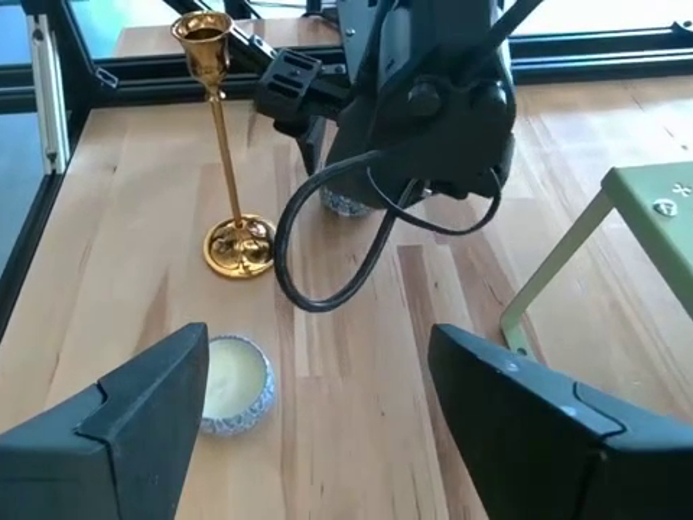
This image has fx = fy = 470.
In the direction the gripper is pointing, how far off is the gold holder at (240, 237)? 0.278 meters
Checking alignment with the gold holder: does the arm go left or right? left
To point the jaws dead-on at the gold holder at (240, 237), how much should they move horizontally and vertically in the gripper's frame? left by 0.048 meters; down by 0.063 meters
